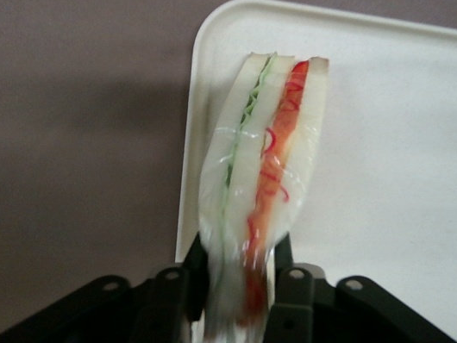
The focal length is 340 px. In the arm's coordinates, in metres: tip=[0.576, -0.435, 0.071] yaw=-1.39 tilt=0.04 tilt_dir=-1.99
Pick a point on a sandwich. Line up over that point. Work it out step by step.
Sandwich: pixel (266, 162)
Spot straight below the gripper: (244, 247)
Error right in the picture ≈ 0.011 m
Error up in the picture ≈ 0.047 m
Picture right, in the arm's axes = (cos(yaw), sin(yaw)) = (cos(-1.39), sin(-1.39)) = (0.180, -0.984)
Picture up, in the arm's axes = (-sin(yaw), cos(yaw)) = (0.984, 0.180)
Move = error right × picture right + error up × picture up = 0.011 × (0.180, -0.984) + 0.047 × (0.984, 0.180) = (0.048, -0.002) m
New position = tip + move = (0.576, -0.435) + (0.048, -0.002) = (0.624, -0.437) m
Length of the move = √(0.048² + (-0.002)²) = 0.048 m
Lined up before moving (within 0.02 m)? 0.048 ≥ 0.02, so no
